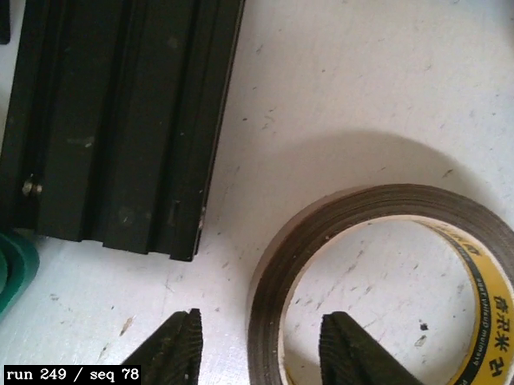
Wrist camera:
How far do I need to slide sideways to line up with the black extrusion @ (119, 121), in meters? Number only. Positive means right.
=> -0.044
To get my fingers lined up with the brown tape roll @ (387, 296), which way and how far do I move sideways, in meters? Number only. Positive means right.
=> 0.046
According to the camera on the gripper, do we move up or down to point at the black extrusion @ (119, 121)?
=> up
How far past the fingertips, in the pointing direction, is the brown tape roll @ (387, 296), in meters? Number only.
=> 0.031
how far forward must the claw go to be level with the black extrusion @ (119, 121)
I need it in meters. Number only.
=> 0.032
